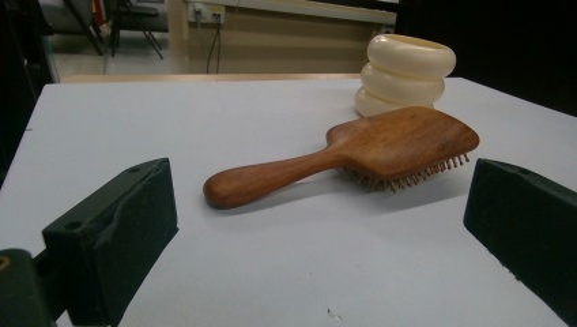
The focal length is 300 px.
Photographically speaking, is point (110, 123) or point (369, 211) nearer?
point (369, 211)

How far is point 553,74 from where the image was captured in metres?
0.701

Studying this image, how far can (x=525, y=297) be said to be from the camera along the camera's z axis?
176 millimetres

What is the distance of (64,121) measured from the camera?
0.897 feet

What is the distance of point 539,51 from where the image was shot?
2.379 ft

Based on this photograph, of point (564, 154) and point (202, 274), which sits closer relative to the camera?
point (202, 274)

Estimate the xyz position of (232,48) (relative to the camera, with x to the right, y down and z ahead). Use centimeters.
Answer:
(-30.0, -61.0, 155.9)

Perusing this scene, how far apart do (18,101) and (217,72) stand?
0.840 metres

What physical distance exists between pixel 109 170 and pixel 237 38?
1487mm

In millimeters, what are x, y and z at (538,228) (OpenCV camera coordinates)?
(62, 16, 72)

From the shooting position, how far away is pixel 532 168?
0.333 m

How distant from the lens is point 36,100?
117.9cm

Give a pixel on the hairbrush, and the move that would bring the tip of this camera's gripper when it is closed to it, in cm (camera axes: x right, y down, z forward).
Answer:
(353,154), offset (4.0, -0.9, 11.7)

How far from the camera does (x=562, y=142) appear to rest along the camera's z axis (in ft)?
1.379

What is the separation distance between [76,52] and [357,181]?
3.513 metres

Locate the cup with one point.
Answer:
[406,72]

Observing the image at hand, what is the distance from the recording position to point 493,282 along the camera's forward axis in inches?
7.21

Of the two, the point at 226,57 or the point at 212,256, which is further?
the point at 226,57

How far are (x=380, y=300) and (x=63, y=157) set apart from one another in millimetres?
248
